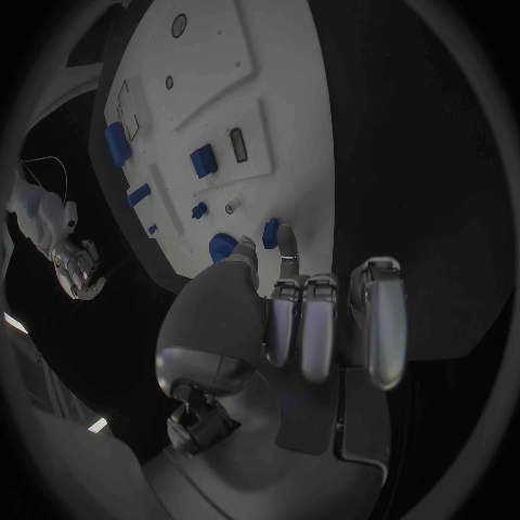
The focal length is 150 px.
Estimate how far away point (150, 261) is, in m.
0.449
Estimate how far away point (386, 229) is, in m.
0.104
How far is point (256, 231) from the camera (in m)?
0.169
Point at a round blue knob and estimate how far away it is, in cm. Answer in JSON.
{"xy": [221, 246], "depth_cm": 19.5}
